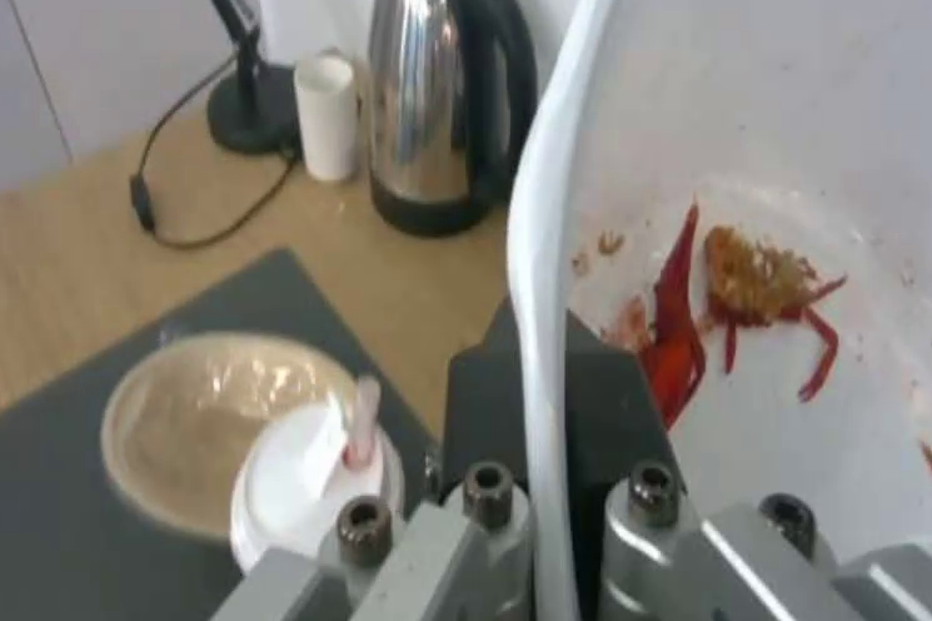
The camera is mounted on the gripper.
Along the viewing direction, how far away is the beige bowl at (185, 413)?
roughly 51.0 cm

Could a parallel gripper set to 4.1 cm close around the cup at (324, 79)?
nope

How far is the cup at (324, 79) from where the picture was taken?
roughly 70.7 cm

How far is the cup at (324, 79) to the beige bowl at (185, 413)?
roughly 34.4 cm

